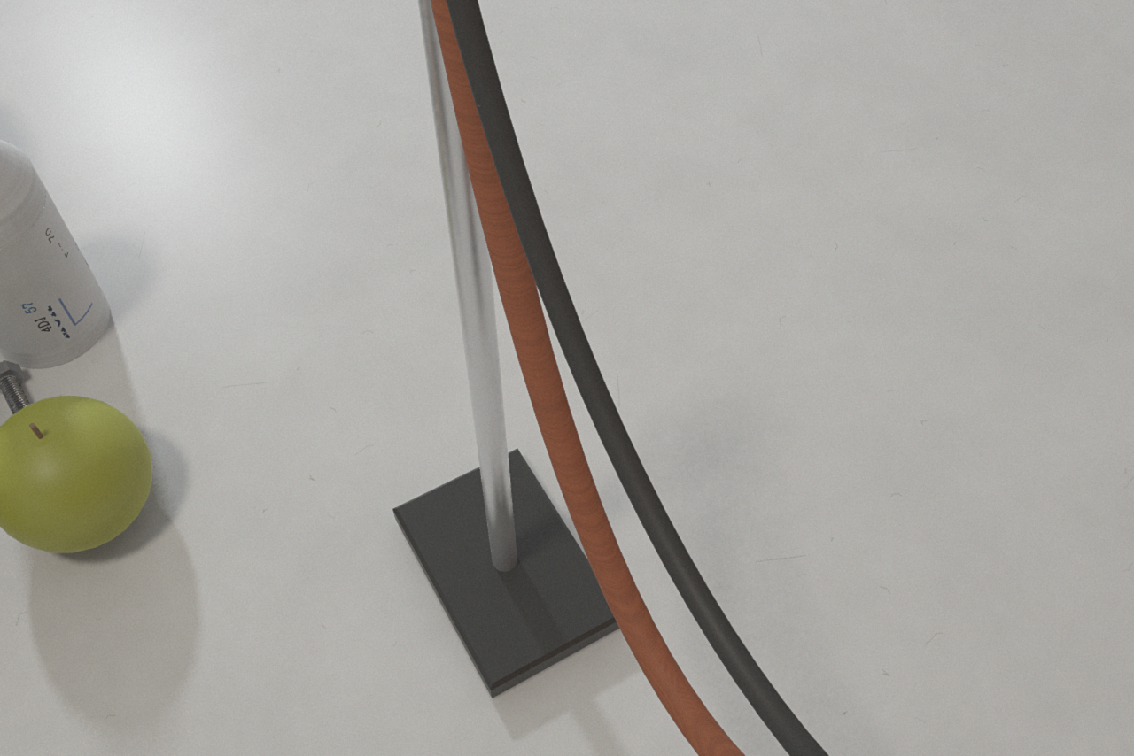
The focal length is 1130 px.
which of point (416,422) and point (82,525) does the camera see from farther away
Point (416,422).
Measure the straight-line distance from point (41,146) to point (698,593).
~0.605 m.
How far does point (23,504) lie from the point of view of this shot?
~0.517 m.
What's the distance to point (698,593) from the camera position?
~0.295 m.
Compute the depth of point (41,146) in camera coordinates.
~0.727 m.
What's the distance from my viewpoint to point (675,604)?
~0.553 m.
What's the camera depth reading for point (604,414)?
~0.301 m.
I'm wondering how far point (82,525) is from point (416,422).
~0.173 m.
